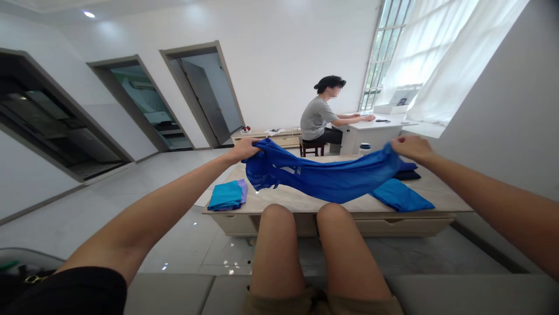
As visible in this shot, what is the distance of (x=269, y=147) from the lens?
0.426 meters

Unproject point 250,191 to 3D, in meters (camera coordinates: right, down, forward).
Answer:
(-0.170, 0.286, 0.868)

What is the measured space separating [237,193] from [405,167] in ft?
2.861

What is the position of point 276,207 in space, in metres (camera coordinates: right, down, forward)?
(-0.004, 0.235, 0.487)

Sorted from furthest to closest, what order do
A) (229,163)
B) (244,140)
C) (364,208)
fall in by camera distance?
(364,208) > (244,140) > (229,163)

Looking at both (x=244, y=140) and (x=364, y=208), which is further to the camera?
(x=364, y=208)

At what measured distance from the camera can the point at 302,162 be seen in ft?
1.636

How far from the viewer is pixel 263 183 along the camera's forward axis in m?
0.621

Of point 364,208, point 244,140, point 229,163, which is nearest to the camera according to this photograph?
point 229,163

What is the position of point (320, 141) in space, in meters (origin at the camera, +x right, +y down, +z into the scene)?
(0.507, -0.259, 1.602)

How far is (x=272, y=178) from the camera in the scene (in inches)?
22.68

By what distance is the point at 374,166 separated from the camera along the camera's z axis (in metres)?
0.497

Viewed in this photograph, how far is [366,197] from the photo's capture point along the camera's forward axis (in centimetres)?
71.9

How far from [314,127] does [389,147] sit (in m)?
1.153

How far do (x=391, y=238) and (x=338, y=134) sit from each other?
4.206ft

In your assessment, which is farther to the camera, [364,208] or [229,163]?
[364,208]

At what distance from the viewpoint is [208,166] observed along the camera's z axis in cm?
29.9

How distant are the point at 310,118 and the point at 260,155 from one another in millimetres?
1273

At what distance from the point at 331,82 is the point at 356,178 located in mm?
1316

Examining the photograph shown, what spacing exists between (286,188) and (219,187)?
1.382 ft

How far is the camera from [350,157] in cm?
141.0

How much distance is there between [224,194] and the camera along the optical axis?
767 mm
